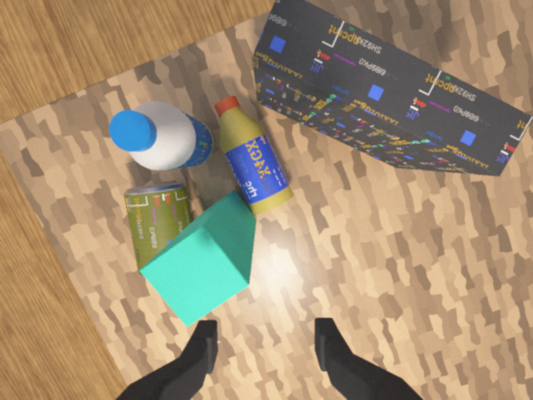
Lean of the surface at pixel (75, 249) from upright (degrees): 90
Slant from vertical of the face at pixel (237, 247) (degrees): 0
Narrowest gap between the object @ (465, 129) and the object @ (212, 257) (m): 0.120
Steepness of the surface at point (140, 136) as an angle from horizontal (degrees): 0
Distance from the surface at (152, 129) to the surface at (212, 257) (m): 0.106
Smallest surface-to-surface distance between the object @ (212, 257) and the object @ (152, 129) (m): 0.054
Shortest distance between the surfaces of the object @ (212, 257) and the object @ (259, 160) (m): 0.006
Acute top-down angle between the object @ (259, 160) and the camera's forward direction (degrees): 21
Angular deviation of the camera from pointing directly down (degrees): 9
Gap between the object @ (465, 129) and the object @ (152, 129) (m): 0.073
